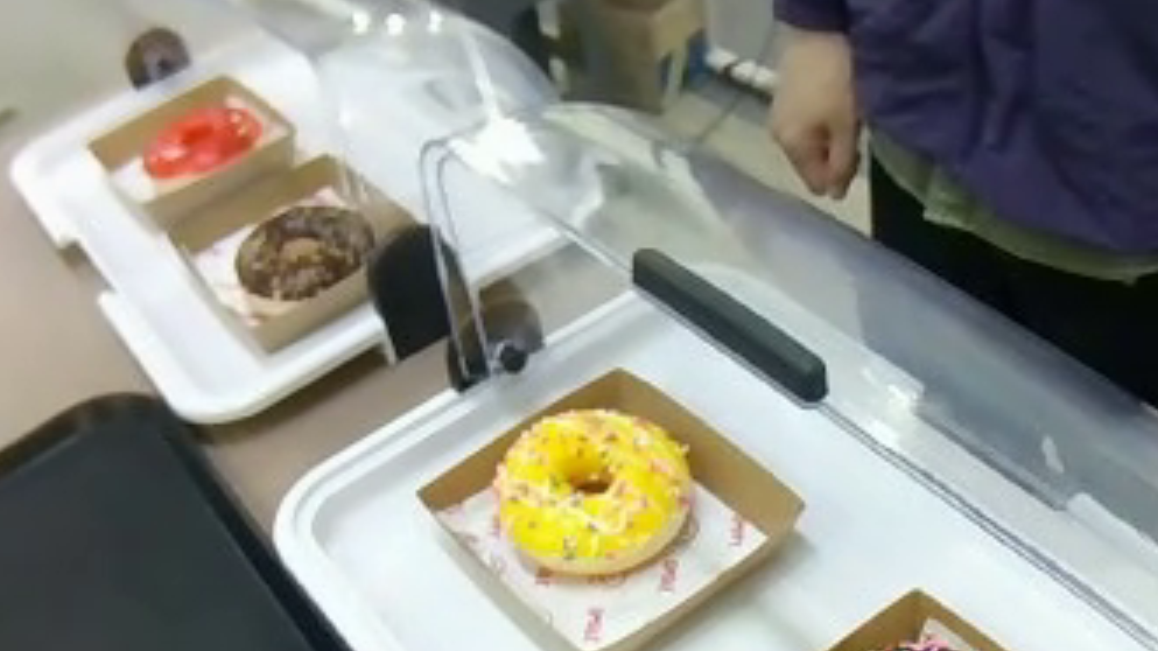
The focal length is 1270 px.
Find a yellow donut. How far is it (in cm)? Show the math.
Location: (596, 488)
Opposite edges: (498, 493), (690, 493)
Apparent size = 690 - 498 = 192 px
Physical size ≈ 9.1 cm
Depth = focal length × physical size / apparent size = 1270 × 9.1 / 192 = 60.2 cm
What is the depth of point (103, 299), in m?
0.773
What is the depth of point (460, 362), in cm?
65.3
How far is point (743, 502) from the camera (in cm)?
60.9
